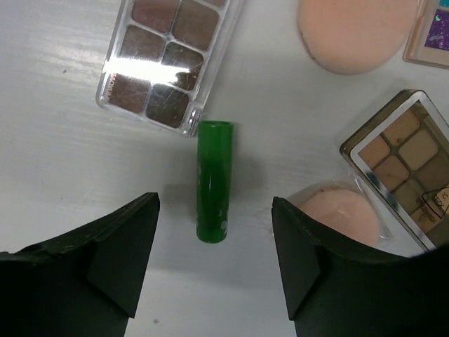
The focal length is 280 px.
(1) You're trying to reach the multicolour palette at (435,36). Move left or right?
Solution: Right for the multicolour palette at (435,36).
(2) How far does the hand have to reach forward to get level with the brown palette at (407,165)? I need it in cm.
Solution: Roughly 2.4 centimetres.
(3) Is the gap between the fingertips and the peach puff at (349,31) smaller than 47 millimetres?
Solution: nope
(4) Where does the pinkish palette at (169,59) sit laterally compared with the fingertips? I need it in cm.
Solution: For the pinkish palette at (169,59): 2.2 centimetres to the left.
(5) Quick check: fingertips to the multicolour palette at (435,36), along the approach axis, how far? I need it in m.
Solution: 0.065 metres in the pointing direction.
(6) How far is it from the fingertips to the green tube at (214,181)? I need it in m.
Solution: I estimate 0.012 metres.
